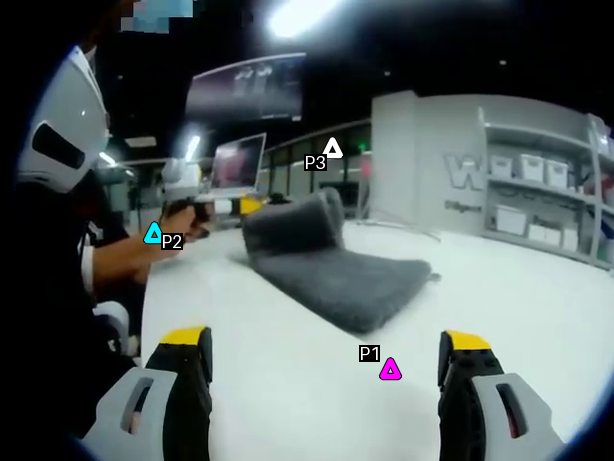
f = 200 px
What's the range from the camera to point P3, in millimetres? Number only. 4045
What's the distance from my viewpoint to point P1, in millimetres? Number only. 134
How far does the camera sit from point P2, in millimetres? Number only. 250
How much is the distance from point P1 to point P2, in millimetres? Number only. 363
